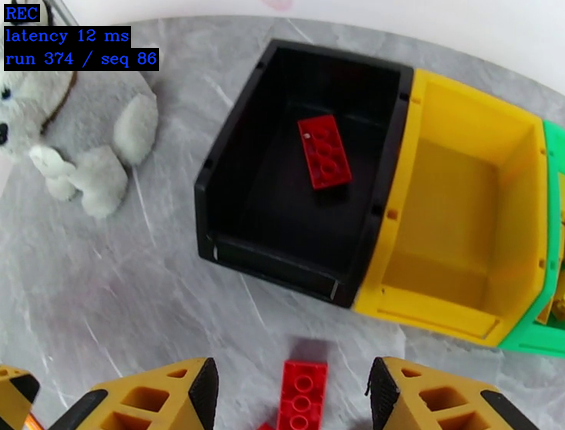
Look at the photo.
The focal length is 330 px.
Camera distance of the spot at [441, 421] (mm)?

54 mm

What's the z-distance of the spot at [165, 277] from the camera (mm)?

271 mm

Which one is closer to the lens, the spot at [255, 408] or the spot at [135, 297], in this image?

The spot at [255, 408]

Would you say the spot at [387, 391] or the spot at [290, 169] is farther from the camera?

The spot at [290, 169]

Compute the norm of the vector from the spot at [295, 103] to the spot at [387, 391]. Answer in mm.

275 mm

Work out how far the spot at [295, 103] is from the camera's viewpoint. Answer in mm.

302 mm

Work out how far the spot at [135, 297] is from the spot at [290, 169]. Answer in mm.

184 mm

